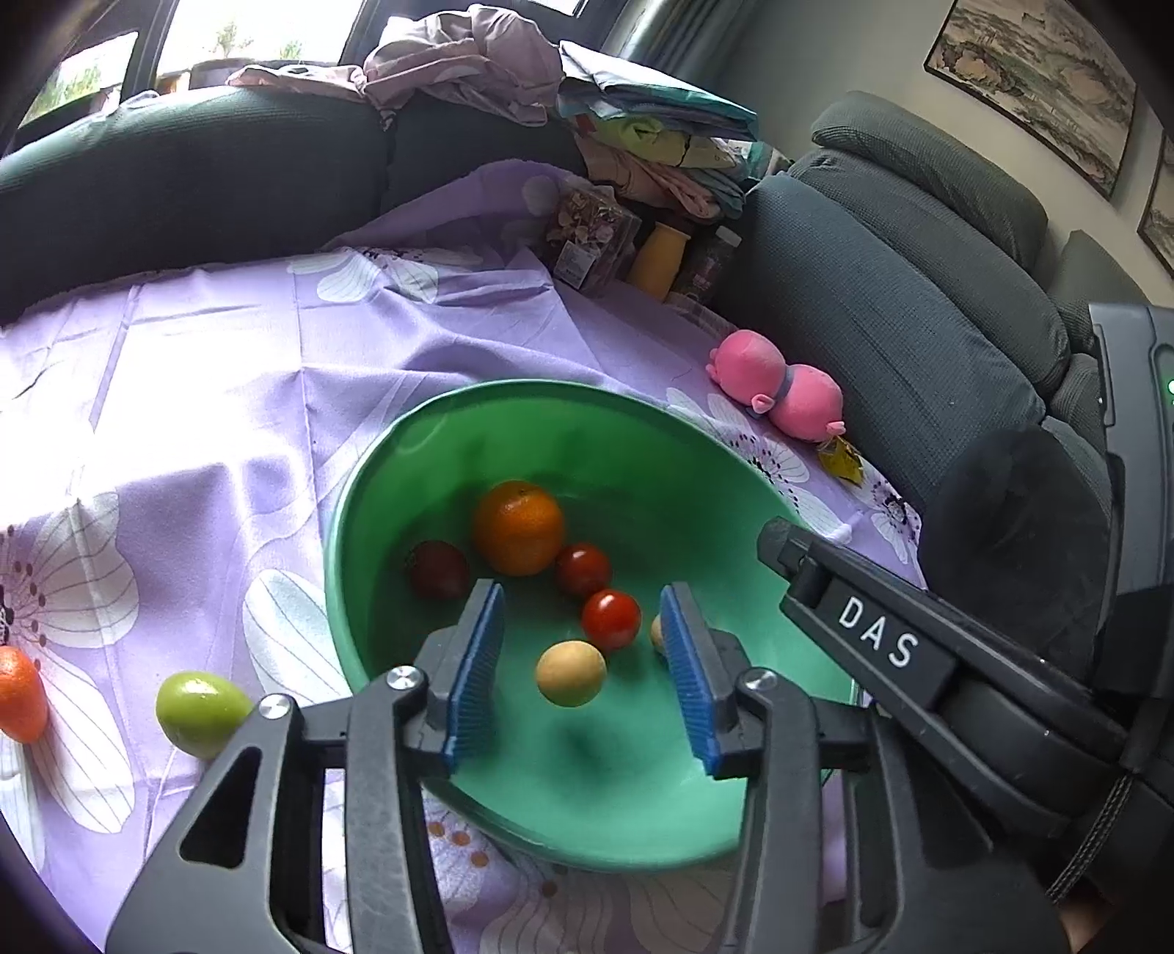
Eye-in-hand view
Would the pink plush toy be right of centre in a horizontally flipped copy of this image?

no

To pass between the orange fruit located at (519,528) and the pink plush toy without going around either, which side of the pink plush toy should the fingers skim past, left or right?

left

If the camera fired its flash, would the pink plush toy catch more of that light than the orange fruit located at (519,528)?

no

